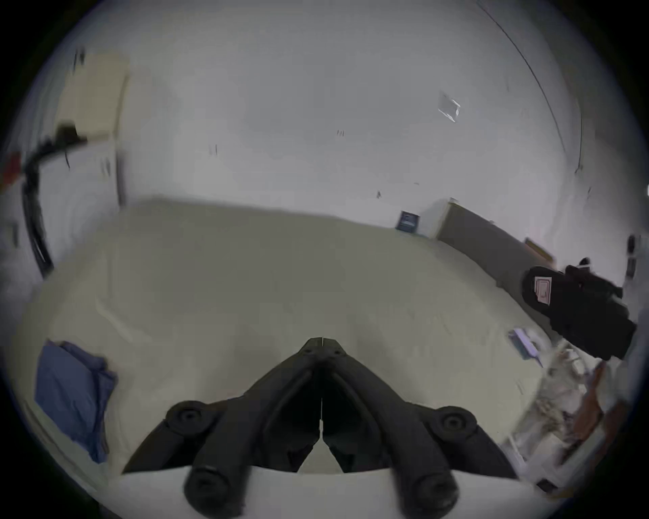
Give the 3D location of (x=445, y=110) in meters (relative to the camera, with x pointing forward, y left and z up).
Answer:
(0.849, -0.802, 1.001)

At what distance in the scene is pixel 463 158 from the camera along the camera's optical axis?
1.063 metres

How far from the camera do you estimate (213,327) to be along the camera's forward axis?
30.9 cm

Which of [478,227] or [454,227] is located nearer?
[478,227]

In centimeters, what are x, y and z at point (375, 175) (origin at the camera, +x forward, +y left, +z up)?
(104.1, -30.0, 50.4)

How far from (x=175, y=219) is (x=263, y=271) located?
51.7 cm

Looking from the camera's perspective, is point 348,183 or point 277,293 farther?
point 348,183

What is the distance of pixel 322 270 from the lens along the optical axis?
0.561m

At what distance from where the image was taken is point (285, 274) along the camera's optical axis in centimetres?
50.3

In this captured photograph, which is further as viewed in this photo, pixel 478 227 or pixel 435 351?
pixel 478 227

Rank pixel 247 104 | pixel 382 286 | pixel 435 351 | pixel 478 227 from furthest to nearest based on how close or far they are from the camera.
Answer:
pixel 478 227, pixel 247 104, pixel 382 286, pixel 435 351

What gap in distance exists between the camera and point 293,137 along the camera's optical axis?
841 millimetres

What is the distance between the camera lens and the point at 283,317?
1.236 ft

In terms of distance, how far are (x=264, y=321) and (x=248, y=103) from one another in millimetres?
988

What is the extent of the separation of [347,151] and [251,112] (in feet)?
1.800

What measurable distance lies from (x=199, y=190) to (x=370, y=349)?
3.543ft

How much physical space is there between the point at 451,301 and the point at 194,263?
0.806 meters

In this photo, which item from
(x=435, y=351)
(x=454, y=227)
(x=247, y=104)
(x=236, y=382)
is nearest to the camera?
(x=236, y=382)

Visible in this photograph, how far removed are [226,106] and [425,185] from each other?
1.286 meters

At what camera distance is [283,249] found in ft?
2.023

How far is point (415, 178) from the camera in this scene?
3.602 feet

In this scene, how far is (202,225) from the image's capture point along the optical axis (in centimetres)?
63.6

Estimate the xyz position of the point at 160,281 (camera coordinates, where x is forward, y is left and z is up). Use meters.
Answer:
(0.349, 0.396, -0.050)
